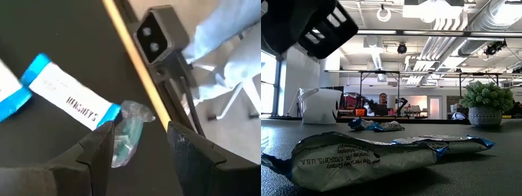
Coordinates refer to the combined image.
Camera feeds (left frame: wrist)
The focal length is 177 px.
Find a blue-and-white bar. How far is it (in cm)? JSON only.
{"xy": [72, 100], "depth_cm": 15.9}
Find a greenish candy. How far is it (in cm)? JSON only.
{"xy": [127, 135], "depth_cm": 15.9}
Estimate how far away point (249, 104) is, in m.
1.368
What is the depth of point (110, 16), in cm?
20.9
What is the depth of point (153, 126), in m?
0.189
